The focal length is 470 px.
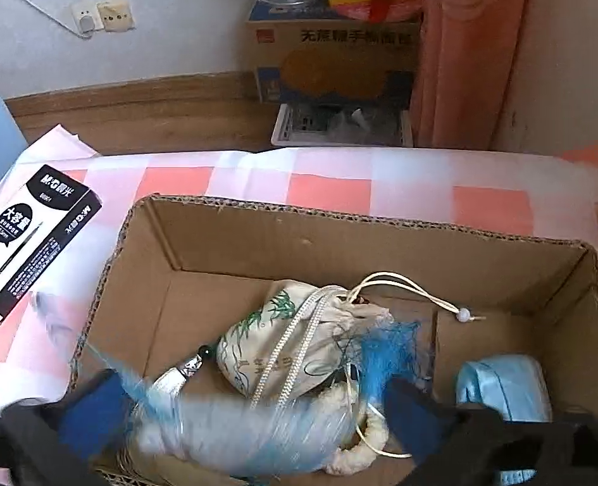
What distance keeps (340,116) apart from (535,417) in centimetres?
88.9

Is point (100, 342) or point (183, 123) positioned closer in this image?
point (100, 342)

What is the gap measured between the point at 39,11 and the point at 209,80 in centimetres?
52.9

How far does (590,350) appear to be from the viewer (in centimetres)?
17.8

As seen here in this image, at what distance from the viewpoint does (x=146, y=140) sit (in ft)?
3.936

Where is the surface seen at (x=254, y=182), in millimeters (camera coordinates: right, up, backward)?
(-31, 42, -323)

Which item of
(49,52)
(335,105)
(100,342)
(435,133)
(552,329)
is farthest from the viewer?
(49,52)

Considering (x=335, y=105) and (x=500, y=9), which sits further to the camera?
(x=335, y=105)

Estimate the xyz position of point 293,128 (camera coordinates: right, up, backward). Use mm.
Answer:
(-10, 245, -995)

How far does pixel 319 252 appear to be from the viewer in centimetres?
23.7

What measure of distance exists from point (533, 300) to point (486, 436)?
0.589ft

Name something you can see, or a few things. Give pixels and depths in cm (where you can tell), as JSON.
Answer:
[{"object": "brown cardboard box", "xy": [359, 242], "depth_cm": 22.4}, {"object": "blue patterned cloth pouch", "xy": [245, 435]}]

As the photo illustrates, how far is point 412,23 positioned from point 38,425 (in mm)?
870

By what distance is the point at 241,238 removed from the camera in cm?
24.0

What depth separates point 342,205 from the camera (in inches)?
12.17

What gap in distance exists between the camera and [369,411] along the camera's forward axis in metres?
0.209

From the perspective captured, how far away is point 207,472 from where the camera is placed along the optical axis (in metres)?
0.171

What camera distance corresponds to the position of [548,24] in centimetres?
52.0
